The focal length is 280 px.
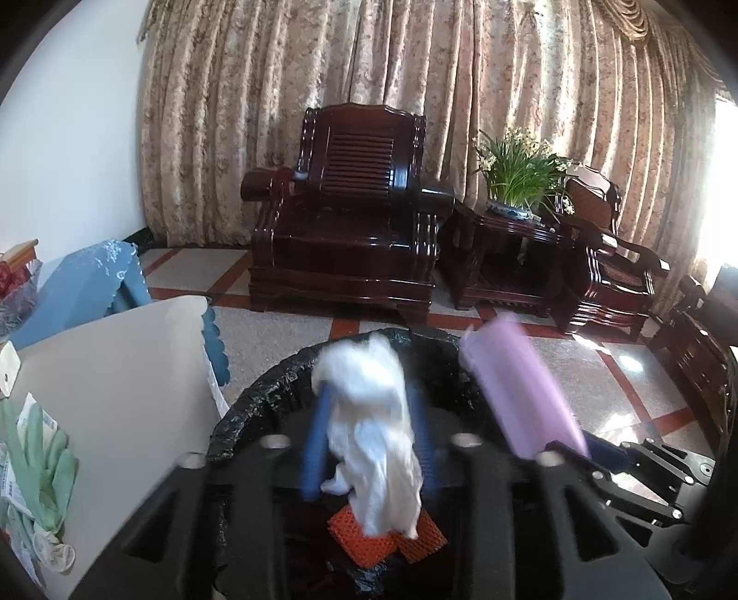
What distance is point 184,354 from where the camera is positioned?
292 mm

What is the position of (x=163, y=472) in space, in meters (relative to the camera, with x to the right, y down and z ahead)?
(-0.176, 0.135, 0.165)

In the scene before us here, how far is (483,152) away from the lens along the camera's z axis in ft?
3.471

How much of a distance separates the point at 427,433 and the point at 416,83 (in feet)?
6.016

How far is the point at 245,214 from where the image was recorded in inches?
67.65

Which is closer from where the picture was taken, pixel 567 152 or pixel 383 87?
pixel 383 87

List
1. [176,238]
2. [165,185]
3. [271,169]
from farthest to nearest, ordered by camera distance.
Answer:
[176,238] > [165,185] > [271,169]

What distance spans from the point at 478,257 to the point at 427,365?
1091 mm

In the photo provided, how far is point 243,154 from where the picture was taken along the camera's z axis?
1493mm

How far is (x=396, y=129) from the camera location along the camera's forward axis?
52.04 inches

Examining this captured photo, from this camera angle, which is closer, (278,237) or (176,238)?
(278,237)

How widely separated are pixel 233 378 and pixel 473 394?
32.76 inches

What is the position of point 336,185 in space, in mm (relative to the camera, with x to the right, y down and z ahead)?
(-183, -712, 1453)

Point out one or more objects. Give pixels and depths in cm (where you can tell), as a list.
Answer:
- curtains [415,69]
- white tissue [369,415]: 9.1 cm

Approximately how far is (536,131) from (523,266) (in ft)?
3.171

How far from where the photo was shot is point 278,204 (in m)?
1.063

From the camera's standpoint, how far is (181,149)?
1.431 m

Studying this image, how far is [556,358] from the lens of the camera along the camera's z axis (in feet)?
3.663
